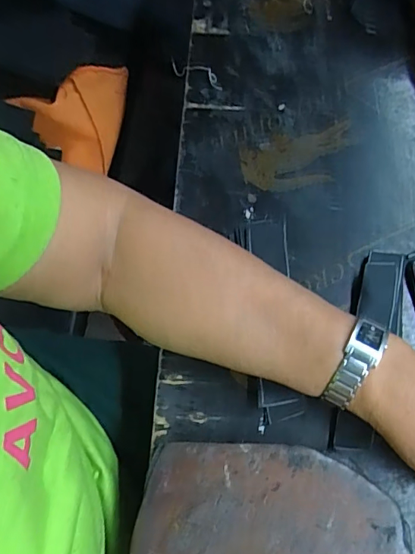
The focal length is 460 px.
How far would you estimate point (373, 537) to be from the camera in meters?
0.26

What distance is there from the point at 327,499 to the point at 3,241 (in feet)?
0.77

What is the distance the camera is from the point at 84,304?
31.9 cm

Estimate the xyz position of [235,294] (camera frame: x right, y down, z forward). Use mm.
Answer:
(18, 12, 280)

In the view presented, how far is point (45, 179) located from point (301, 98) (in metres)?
0.24

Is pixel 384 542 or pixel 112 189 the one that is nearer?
pixel 384 542

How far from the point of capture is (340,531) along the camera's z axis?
10.21 inches

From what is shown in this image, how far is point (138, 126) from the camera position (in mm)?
1551

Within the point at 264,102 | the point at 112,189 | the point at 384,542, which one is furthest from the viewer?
the point at 264,102

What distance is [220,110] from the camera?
421 mm

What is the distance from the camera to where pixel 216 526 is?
0.883ft

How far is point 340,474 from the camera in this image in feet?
0.90

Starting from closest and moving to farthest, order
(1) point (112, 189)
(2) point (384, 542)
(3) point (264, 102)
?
(2) point (384, 542)
(1) point (112, 189)
(3) point (264, 102)

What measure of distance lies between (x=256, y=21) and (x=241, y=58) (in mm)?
43

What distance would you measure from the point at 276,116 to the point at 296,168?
0.06m

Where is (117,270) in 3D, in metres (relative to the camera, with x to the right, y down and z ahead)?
(-0.055, -0.002, 0.305)

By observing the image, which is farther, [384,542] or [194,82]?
[194,82]

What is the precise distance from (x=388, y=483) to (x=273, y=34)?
40.5cm

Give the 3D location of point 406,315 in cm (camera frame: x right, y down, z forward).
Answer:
(15.1, 3.0, 32.7)

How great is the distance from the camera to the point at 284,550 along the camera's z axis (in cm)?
25.9

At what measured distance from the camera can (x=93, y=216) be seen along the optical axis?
0.988ft

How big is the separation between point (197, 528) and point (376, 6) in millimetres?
463

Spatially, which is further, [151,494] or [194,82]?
[194,82]
